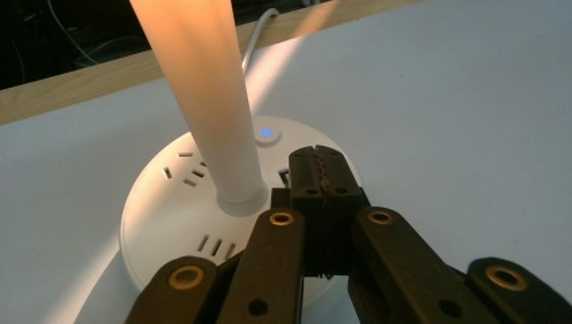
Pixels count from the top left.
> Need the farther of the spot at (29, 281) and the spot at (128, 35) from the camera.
It's the spot at (128, 35).
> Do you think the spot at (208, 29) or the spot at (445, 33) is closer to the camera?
The spot at (208, 29), it seems.
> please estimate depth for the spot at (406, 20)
The spot at (406, 20) sits about 30.2 cm away.
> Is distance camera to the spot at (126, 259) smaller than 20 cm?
Yes
